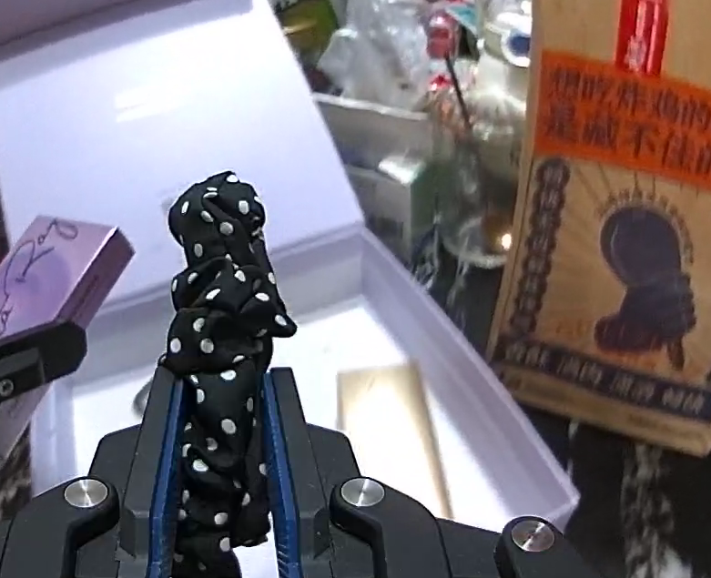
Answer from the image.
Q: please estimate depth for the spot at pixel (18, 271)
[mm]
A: about 178 millimetres
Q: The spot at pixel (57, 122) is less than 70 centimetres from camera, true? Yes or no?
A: yes
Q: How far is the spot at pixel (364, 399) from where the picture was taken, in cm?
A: about 27.9 centimetres
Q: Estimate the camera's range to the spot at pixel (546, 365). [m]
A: about 0.292 metres
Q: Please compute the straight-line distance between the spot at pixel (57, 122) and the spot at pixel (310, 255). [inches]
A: about 7.6 inches
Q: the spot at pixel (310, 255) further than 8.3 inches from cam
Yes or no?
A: yes
